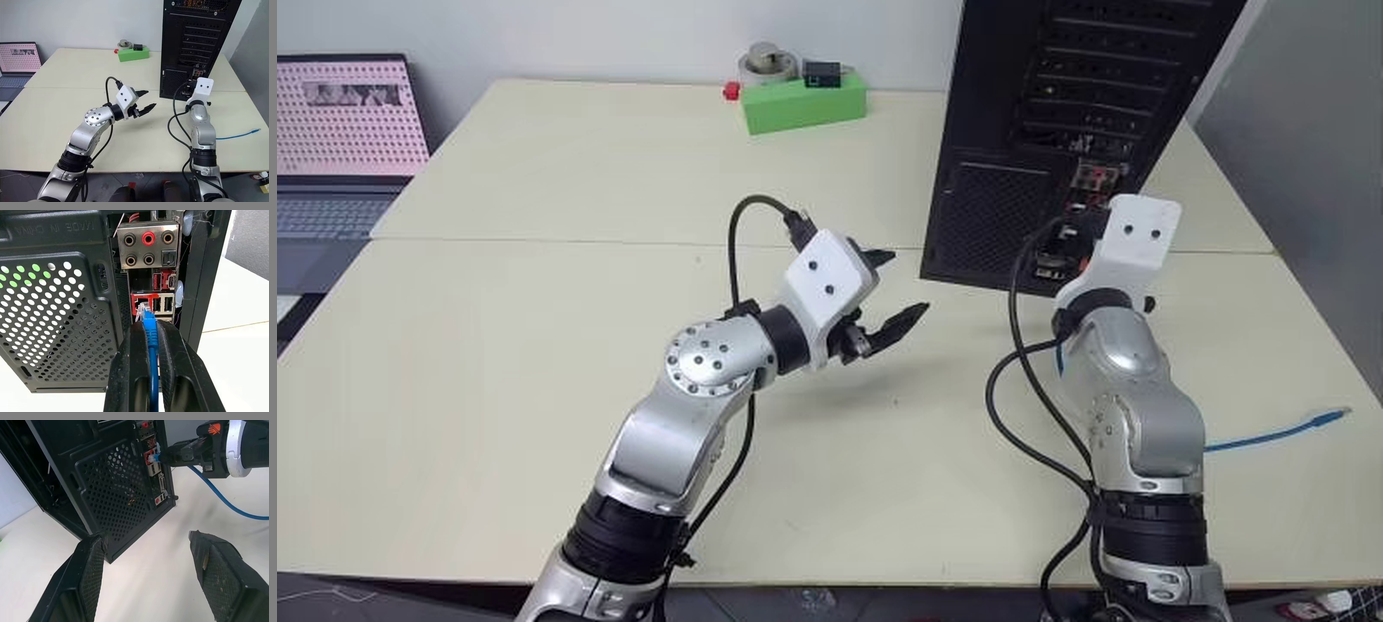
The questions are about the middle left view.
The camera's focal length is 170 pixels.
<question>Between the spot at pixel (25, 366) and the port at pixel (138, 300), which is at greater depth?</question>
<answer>Given the spot at pixel (25, 366) and the port at pixel (138, 300), the farther one from the lens is the spot at pixel (25, 366).</answer>
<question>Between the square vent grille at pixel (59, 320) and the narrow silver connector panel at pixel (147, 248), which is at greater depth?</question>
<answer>Given the square vent grille at pixel (59, 320) and the narrow silver connector panel at pixel (147, 248), the farther one from the lens is the square vent grille.</answer>
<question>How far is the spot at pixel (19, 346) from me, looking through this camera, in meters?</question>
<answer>The distance from the camera to the spot at pixel (19, 346) is 0.159m.</answer>
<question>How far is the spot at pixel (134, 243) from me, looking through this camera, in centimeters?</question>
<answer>The spot at pixel (134, 243) has a depth from the camera of 10.8cm.</answer>
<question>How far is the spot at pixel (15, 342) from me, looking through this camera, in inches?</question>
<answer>The camera sees the spot at pixel (15, 342) at a depth of 6.1in.</answer>
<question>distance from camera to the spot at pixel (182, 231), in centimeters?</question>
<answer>The distance between the lens and the spot at pixel (182, 231) is 10.5cm.</answer>
